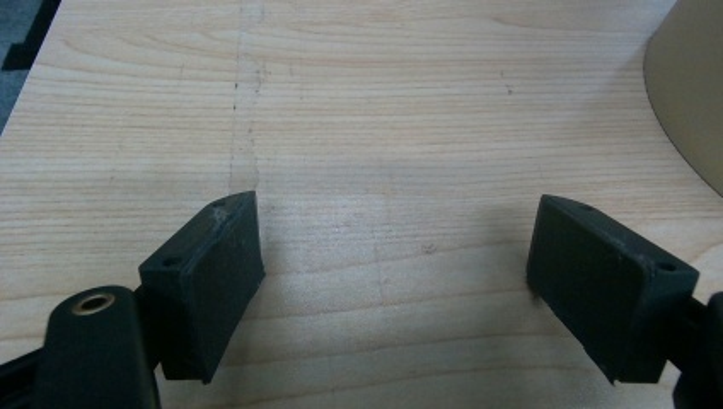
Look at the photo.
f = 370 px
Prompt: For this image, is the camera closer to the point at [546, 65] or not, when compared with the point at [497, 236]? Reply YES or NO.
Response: NO.

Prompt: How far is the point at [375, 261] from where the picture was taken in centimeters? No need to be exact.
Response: 11 cm.

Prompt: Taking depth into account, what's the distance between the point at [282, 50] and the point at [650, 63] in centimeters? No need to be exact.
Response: 14 cm.

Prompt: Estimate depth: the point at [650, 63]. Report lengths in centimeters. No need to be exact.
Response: 14 cm.

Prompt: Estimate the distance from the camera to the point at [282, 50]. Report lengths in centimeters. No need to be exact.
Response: 15 cm.

